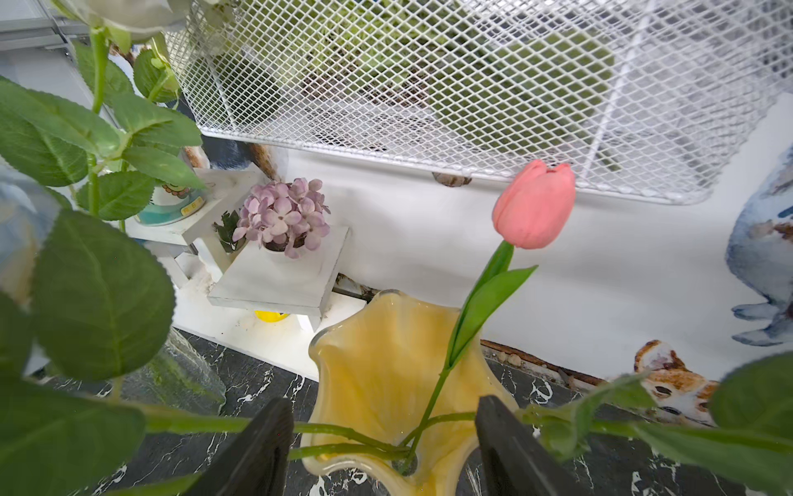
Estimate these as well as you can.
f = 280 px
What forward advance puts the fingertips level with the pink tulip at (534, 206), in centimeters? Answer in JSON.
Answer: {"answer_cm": 6.7}
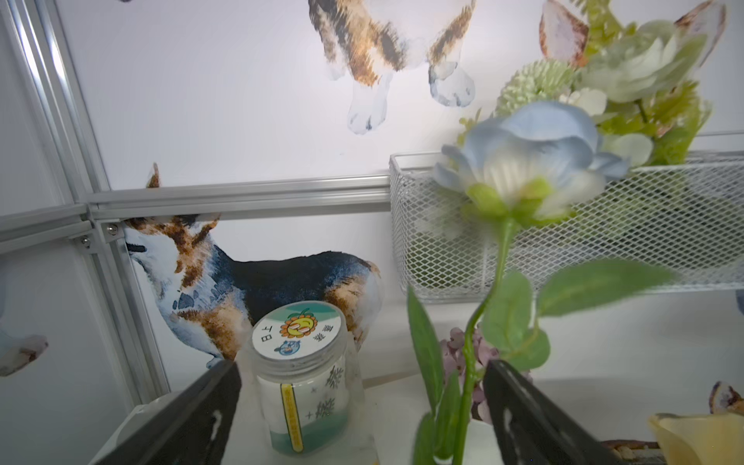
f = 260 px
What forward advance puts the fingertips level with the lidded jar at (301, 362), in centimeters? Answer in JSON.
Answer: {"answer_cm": 6.6}
